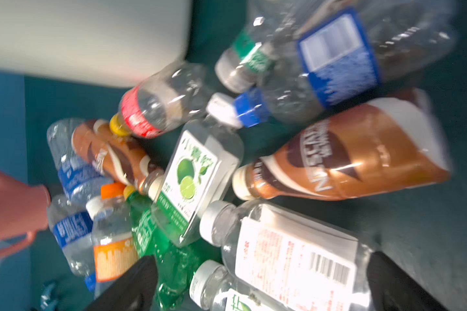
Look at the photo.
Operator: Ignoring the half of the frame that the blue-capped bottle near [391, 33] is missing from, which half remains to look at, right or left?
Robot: right
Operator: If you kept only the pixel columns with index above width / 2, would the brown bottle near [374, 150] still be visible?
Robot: yes
